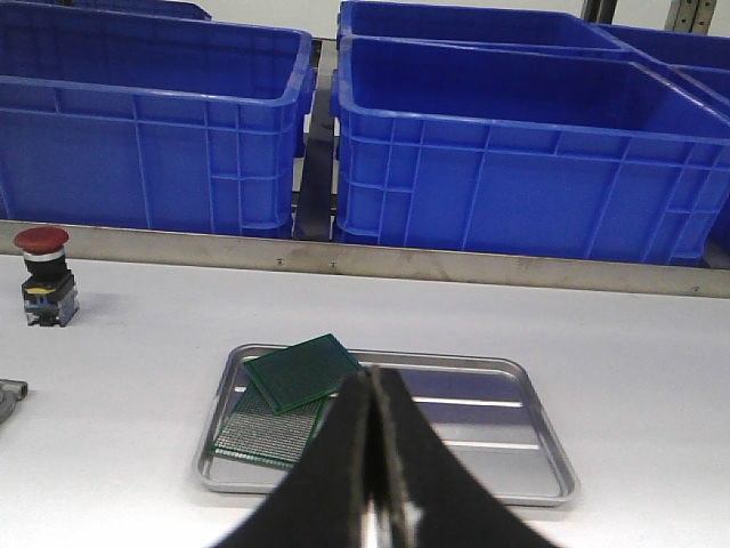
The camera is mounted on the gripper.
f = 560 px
**What distance separates point (204, 202) from the camera?
(A) 41.2 in
(B) 75.0 in
(C) 12.5 in
(D) 22.7 in**
(D)

**How far from the camera would you say point (310, 309) is?
(A) 21.1 in
(B) 9.8 in**
(A)

**Work out how far point (224, 507) is from the camera's viewpoint.
(A) 25.7 in
(B) 12.8 in
(C) 9.0 in
(D) 18.1 in**
(B)

**please estimate depth for point (542, 220)
(A) 15.1 in
(B) 23.4 in
(C) 36.2 in**
(B)

**Point (55, 418) is how far from the camera?
(A) 9.6 in
(B) 14.9 in**
(B)

**How far does point (98, 82) lie from the point of view of this shot?
(A) 14.9 in
(B) 31.5 in**
(B)

**How far away from the viewer does point (485, 212) sit?
(A) 23.2 in
(B) 57.8 in
(C) 36.6 in**
(A)

